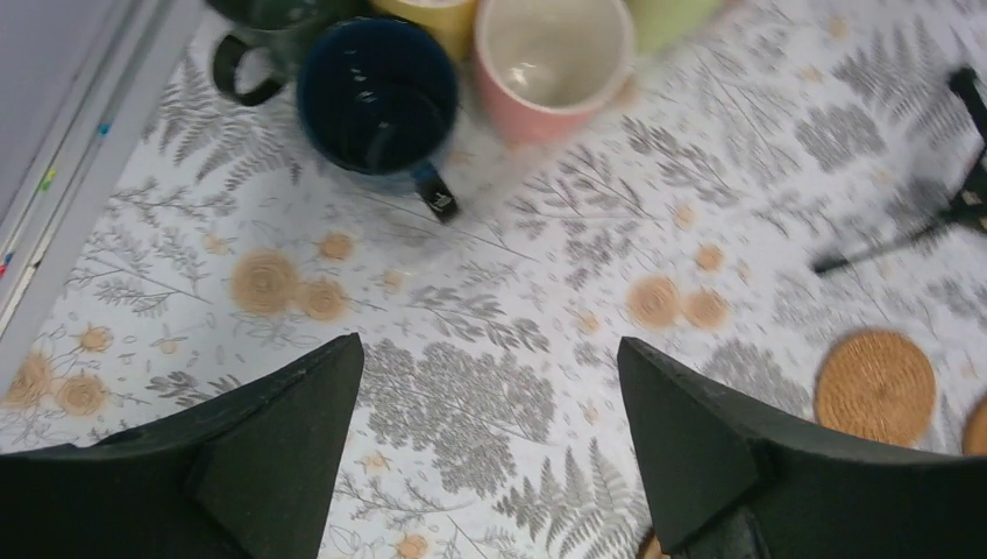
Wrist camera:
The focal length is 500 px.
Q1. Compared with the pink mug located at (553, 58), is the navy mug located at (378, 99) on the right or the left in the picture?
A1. left

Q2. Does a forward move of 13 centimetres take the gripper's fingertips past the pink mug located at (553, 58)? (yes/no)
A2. no

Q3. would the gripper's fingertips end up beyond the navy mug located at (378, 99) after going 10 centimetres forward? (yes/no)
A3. no

